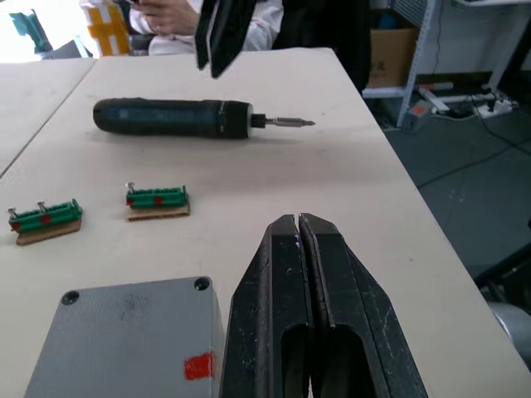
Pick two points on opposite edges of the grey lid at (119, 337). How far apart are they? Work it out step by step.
Actual span ≈ 7.3 cm
Endpoints: (46, 337), (215, 337)
Apparent span = 215 − 46 = 169 px
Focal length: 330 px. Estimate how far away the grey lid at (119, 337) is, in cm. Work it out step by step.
Distance from the camera = focal length × actual span / apparent span = 330 × 7.3 / 169 = 14.3 cm
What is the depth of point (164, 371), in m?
0.127
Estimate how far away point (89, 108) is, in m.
0.410
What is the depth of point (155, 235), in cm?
25.1
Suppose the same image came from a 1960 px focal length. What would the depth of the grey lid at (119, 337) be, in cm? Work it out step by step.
Distance from the camera = focal length × actual span / apparent span = 1960 × 7.3 / 169 = 84.7 cm
